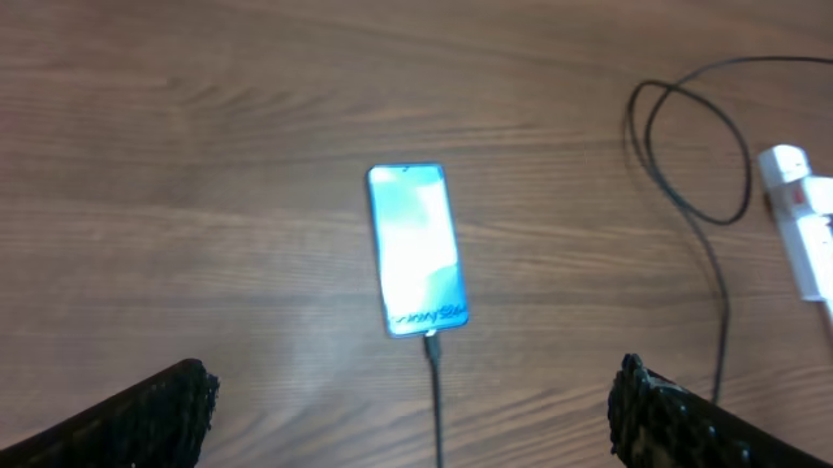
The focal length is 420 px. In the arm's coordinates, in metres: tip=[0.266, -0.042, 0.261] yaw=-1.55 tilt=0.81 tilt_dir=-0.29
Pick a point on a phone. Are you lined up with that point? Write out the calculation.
Phone: pixel (421, 272)
Where the gripper would land, going straight down: (313, 371)
Offset right in the picture ≈ 0.088 m
Offset up in the picture ≈ 0.086 m
Picture right, in the arm's axes = (cos(yaw), sin(yaw)) = (cos(-1.55), sin(-1.55)) = (0.021, -1.000)
Picture up, in the arm's axes = (-sin(yaw), cos(yaw)) = (1.000, 0.021)
Move = offset right × picture right + offset up × picture up = 0.088 × (0.021, -1.000) + 0.086 × (1.000, 0.021) = (0.088, -0.086) m
Goal = tip + move = (0.266, -0.042) + (0.088, -0.086) = (0.354, -0.128) m
Distance to move = √(0.088² + (-0.086)²) = 0.123 m
Lined up (within 0.02 m)? 0.123 ≥ 0.02, so no
